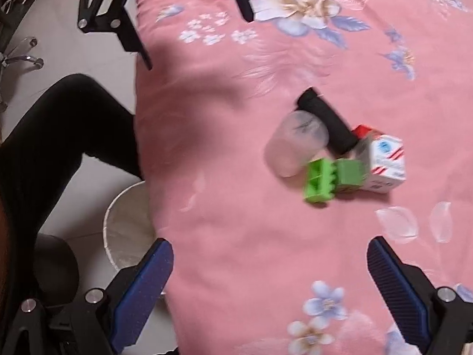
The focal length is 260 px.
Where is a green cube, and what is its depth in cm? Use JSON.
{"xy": [348, 170], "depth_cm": 27.1}
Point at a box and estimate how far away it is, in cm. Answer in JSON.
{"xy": [379, 151], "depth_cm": 26.6}
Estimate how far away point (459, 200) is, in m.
0.299
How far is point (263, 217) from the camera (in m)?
0.250
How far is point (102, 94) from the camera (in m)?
0.445
